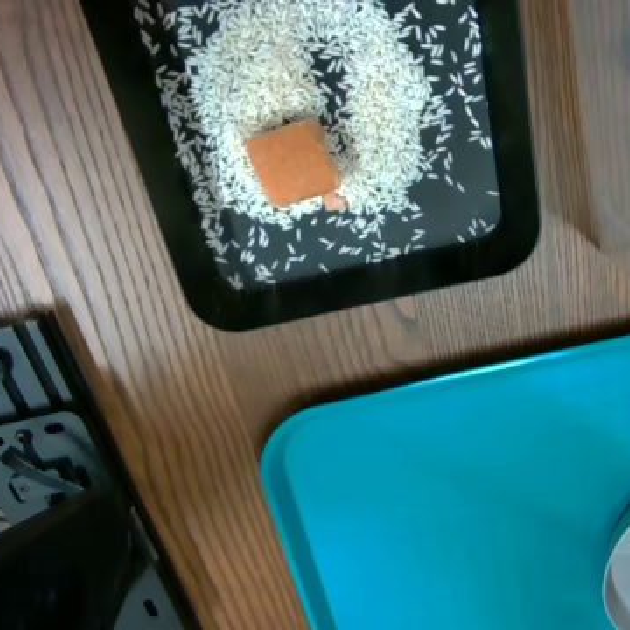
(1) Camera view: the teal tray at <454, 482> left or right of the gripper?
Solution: right
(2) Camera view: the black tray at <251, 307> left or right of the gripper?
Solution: left
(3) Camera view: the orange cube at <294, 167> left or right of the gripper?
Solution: left
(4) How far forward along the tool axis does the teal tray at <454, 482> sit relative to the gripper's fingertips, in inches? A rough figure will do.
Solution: 9 in
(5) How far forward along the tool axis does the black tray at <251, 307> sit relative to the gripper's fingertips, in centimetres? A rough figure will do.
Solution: 22 cm
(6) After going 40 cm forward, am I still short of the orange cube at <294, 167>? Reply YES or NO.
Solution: NO
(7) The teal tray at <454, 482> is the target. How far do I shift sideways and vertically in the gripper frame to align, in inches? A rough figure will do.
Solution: 2 in right and 8 in down
